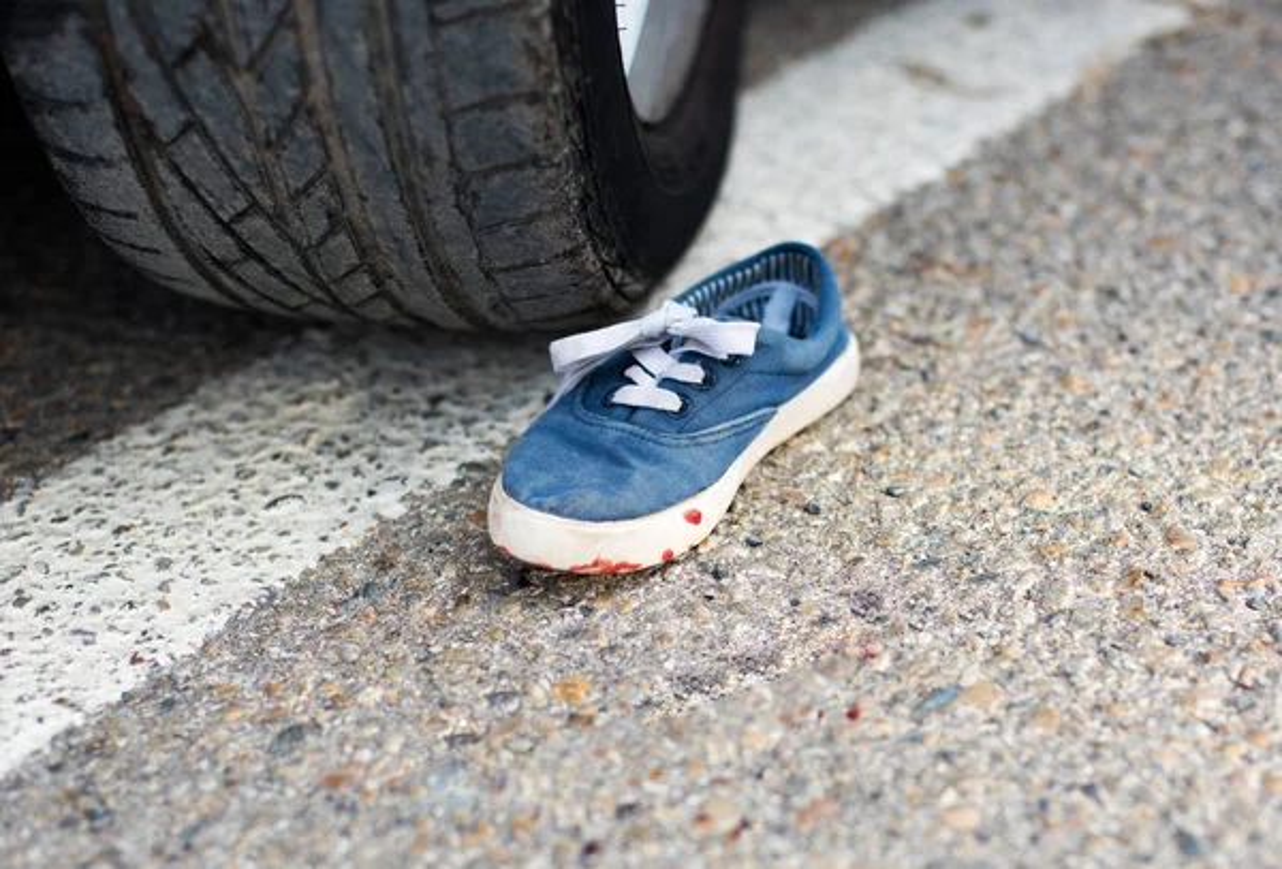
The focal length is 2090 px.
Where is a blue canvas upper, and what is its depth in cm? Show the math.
Pixel: (712, 415)
Edge pixels: (537, 509), (836, 287)
Span in pixels = √((836 − 537)² + (509 − 287)²) = 372 px
True span ≈ 12.9 cm
Depth = focal length × true span / span in pixels = 2090 × 12.9 / 372 = 72.5 cm
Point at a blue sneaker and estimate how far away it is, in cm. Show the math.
Pixel: (674, 415)
Edge pixels: (507, 551), (836, 282)
Span in pixels = √((836 − 507)² + (551 − 282)²) = 425 px
True span ≈ 14.7 cm
Depth = focal length × true span / span in pixels = 2090 × 14.7 / 425 = 72.3 cm
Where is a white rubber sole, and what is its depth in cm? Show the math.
Pixel: (661, 524)
Edge pixels: (516, 558), (857, 378)
Span in pixels = √((857 − 516)² + (558 − 378)²) = 386 px
True span ≈ 12.8 cm
Depth = focal length × true span / span in pixels = 2090 × 12.8 / 386 = 69.3 cm
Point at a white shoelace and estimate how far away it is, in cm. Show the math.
Pixel: (652, 353)
Edge pixels: (552, 368), (755, 336)
Span in pixels = √((755 − 552)² + (368 − 336)²) = 206 px
True span ≈ 7.2 cm
Depth = focal length × true span / span in pixels = 2090 × 7.2 / 206 = 73.0 cm
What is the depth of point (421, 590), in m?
0.704
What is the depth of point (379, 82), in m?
0.653
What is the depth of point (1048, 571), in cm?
70.0
